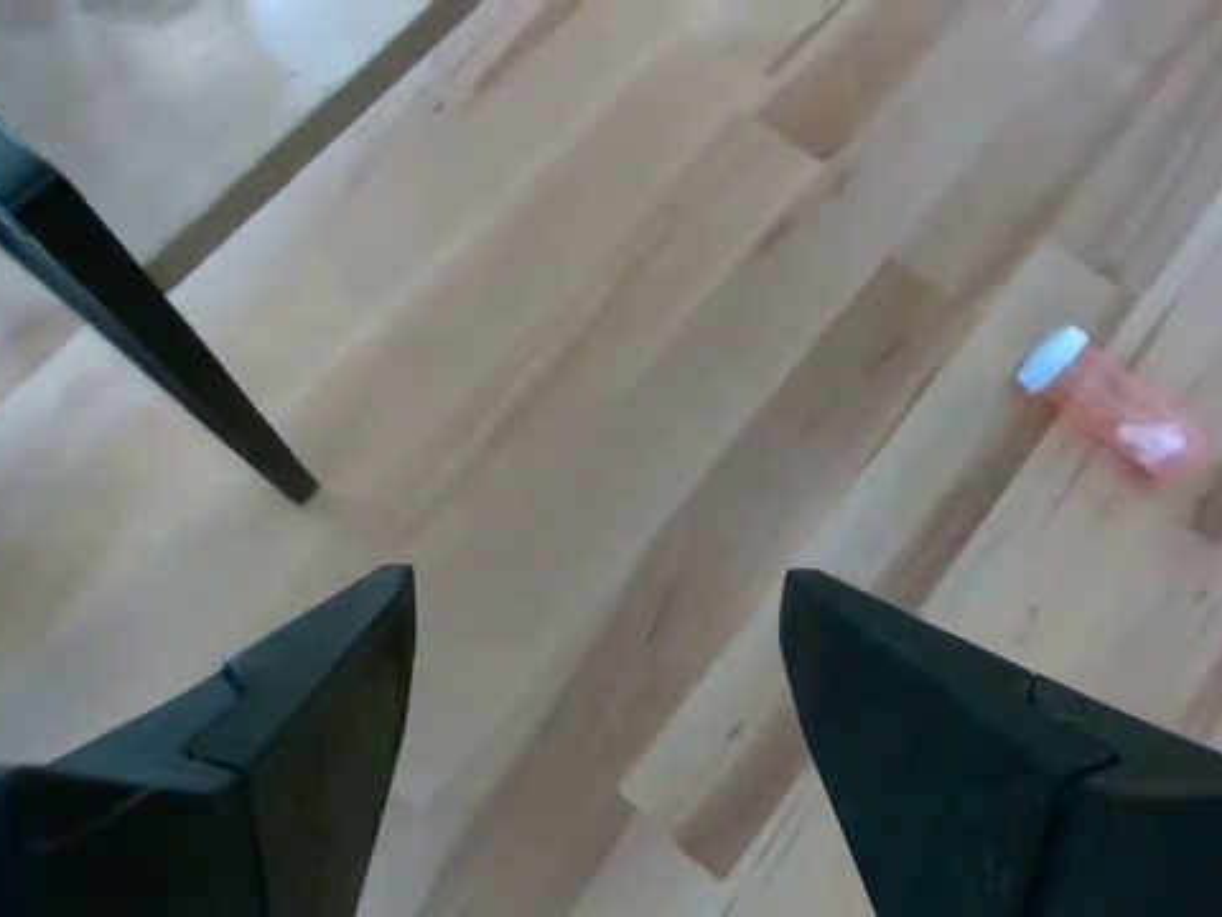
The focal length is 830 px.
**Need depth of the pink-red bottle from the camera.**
About 12.0 inches.

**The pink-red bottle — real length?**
About 2.8 inches.

